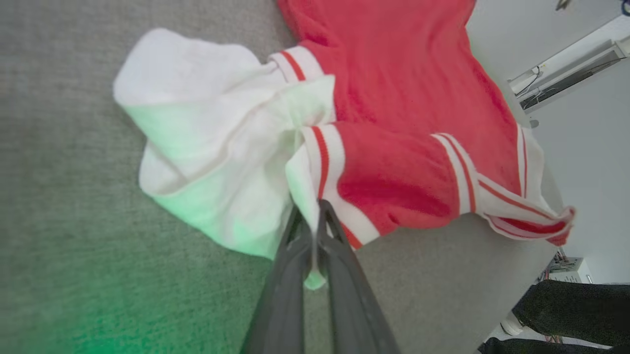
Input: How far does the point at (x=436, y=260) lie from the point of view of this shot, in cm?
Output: 17.1 centimetres
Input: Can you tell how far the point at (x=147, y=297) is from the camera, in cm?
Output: 8.4 centimetres
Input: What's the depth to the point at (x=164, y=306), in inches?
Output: 3.4 inches
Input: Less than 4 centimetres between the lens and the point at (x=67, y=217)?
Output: No
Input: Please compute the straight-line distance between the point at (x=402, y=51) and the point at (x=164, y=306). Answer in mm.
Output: 237 millimetres
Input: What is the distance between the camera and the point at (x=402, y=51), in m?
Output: 0.208 metres
